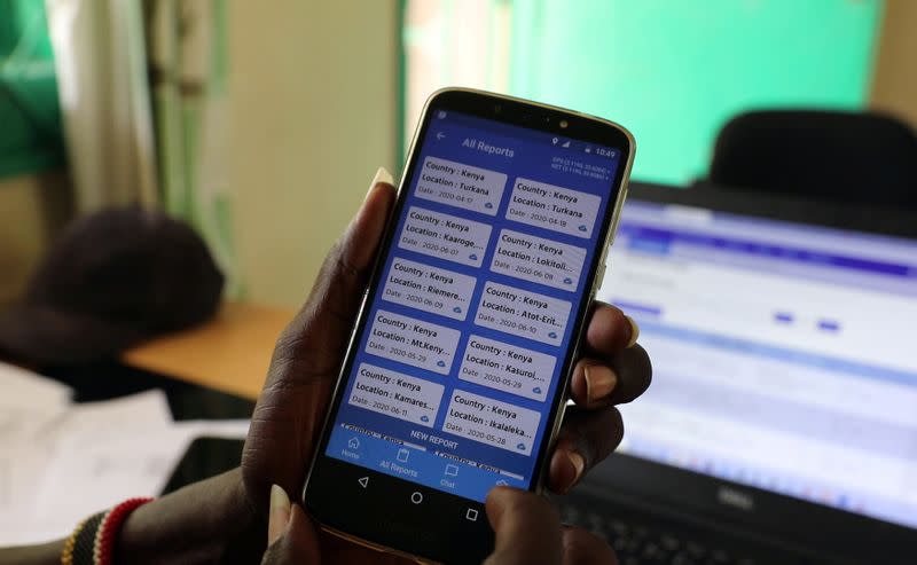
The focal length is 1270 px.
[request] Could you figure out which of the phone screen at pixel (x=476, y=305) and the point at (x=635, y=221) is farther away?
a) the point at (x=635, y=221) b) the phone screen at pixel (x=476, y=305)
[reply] a
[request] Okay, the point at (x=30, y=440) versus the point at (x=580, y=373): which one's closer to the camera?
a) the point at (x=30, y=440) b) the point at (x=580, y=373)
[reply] b
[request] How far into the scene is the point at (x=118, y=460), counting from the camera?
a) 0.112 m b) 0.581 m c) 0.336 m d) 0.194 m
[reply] b
